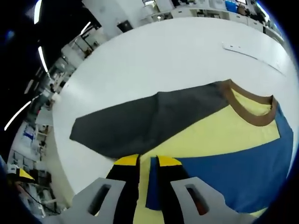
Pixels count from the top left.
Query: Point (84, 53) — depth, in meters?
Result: About 3.804 meters.
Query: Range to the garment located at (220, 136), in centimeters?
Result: Approximately 11.1 centimeters.
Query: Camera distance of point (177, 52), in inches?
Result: That's 9.6 inches.
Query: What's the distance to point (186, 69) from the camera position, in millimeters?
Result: About 200 millimeters from the camera.
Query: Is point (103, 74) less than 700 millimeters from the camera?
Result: Yes
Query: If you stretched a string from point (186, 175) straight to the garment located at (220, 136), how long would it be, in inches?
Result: Approximately 3.4 inches.
